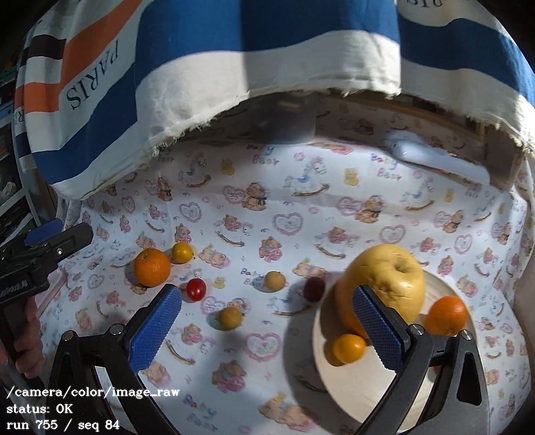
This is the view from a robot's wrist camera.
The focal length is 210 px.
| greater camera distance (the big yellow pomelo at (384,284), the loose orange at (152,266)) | the loose orange |
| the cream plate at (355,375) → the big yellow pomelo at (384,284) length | 86 millimeters |
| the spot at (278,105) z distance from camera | 187 millimeters |
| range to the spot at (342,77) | 107 millimeters |
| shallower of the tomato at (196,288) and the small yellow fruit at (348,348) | the small yellow fruit |
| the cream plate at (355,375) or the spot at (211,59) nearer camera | the spot at (211,59) |
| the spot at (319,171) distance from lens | 199 millimeters |
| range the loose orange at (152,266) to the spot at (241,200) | 135 millimeters |
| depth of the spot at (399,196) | 190 millimeters |
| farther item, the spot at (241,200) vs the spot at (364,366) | the spot at (241,200) |
